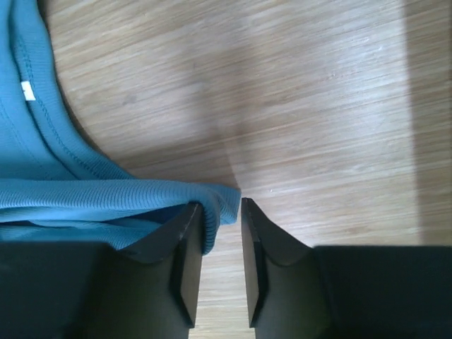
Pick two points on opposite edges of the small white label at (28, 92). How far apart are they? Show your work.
Real size: about 1.1 cm
Opposite edges: (25, 81), (31, 100)
Size in pixels = sqrt((31 - 25)^2 + (100 - 81)^2) = 20 px
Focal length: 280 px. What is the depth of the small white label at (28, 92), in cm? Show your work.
Depth = focal length * real size / size in pixels = 280 * 1.1 / 20 = 15.4 cm
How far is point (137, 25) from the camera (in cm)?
14.0
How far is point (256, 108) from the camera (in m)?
0.151
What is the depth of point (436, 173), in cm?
15.2
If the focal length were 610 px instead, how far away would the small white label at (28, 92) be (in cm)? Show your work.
Depth = focal length * real size / size in pixels = 610 * 1.1 / 20 = 33.5 cm
